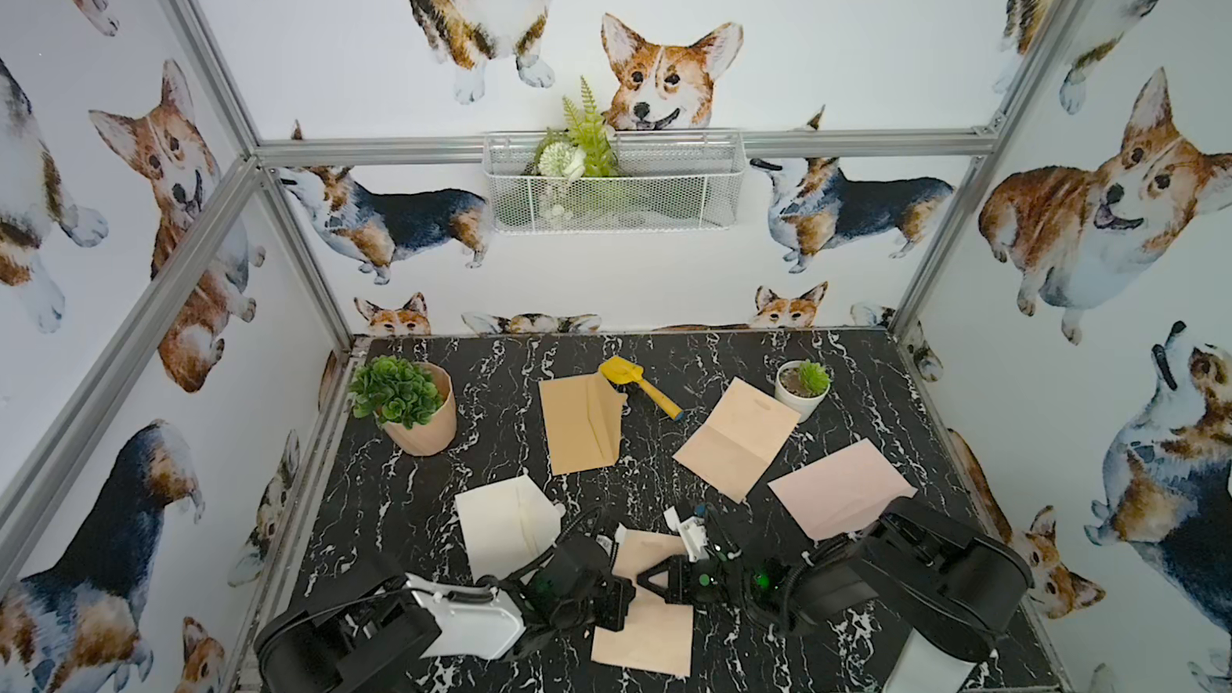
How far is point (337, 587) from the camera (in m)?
0.484
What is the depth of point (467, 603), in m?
0.539
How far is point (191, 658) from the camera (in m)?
0.785
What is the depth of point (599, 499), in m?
0.992
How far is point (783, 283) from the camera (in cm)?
119.1
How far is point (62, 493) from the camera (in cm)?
56.1
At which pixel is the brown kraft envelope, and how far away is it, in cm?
(583, 414), 110.5 cm
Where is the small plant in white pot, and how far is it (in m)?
(804, 384), 1.027 m
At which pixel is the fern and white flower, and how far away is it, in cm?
(572, 153), 83.3 cm
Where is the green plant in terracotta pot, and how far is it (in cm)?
(416, 402), 92.9 cm
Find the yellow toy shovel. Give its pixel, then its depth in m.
(623, 372), 1.151 m
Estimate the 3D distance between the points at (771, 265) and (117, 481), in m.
1.059
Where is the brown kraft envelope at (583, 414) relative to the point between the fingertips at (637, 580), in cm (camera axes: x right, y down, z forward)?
-8.8, -24.5, 20.5
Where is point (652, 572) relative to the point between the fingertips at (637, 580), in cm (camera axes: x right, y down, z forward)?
2.2, -1.9, -2.3
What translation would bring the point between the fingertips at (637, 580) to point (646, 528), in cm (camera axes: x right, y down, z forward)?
1.9, -6.5, 5.9
